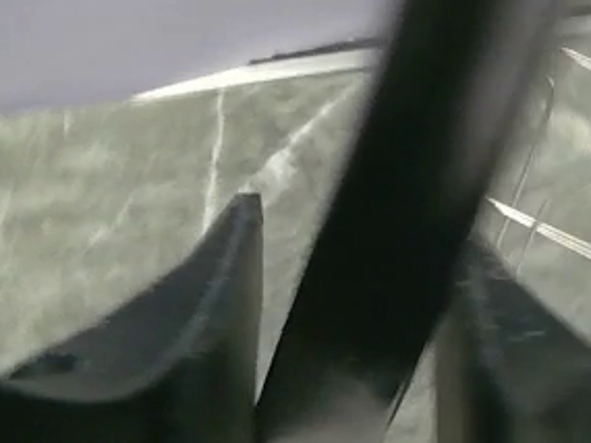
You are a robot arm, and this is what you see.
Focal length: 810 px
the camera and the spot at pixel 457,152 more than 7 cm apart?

Yes

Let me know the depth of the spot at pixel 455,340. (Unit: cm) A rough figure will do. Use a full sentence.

From the viewpoint of this photo, the spot at pixel 455,340 is 8 cm away.

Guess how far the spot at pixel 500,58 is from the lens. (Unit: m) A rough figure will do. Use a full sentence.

The z-distance from the camera to the spot at pixel 500,58 is 0.09 m.

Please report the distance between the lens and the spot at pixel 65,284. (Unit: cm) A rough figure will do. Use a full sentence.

The camera is separated from the spot at pixel 65,284 by 33 cm.

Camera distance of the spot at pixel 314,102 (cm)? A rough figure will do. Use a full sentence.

Measured from the camera, the spot at pixel 314,102 is 36 cm away.

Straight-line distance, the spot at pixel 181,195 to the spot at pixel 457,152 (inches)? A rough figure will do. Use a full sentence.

The spot at pixel 457,152 lies at a distance from the spot at pixel 181,195 of about 10 in.

